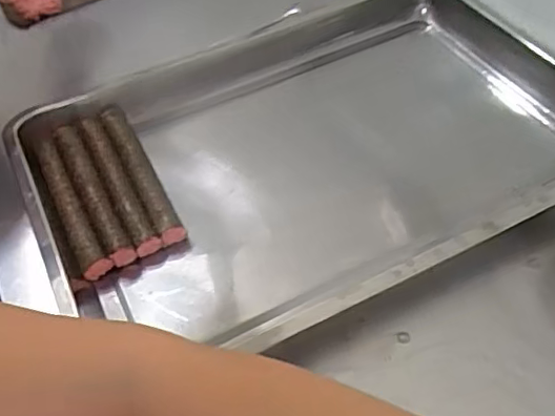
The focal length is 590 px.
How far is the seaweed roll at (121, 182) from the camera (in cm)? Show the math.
Edges: (86, 118), (151, 254)
True span ≈ 15.8 cm
Apparent span = √((151 − 86)² + (254 − 118)²) = 151 px
Depth = focal length × true span / apparent span = 590 × 15.8 / 151 = 61.7 cm
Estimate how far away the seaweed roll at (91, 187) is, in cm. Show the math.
Edges: (61, 127), (127, 265)
True span ≈ 15.8 cm
Apparent span = √((127 − 61)² + (265 − 127)²) = 153 px
Depth = focal length × true span / apparent span = 590 × 15.8 / 153 = 60.9 cm
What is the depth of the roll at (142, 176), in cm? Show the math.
Edges: (107, 107), (177, 242)
True span ≈ 16.2 cm
Apparent span = √((177 − 107)² + (242 − 107)²) = 152 px
Depth = focal length × true span / apparent span = 590 × 16.2 / 152 = 62.9 cm
